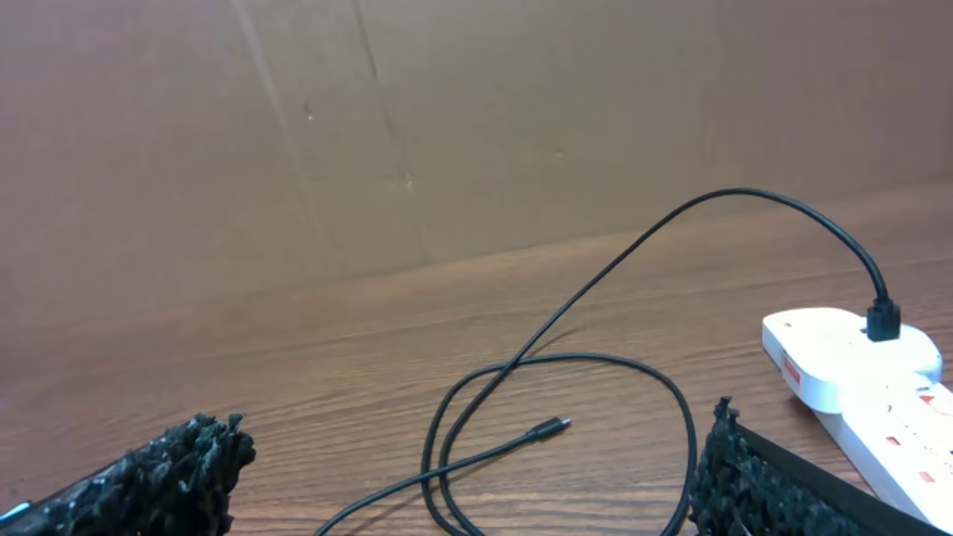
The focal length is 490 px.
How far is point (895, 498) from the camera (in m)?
0.234
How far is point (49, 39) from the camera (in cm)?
60.1
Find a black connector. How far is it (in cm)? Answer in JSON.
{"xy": [885, 310], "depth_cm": 25.7}
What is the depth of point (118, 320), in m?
0.752
